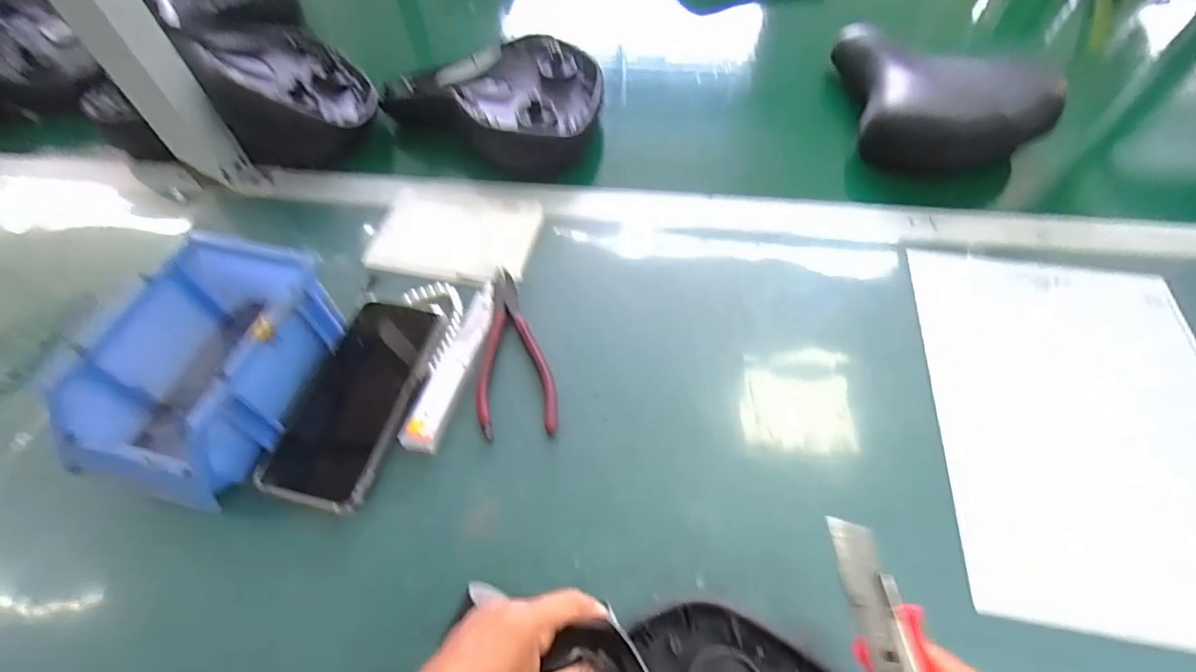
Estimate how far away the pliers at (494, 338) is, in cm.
42.3
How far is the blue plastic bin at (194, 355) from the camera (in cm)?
39.4
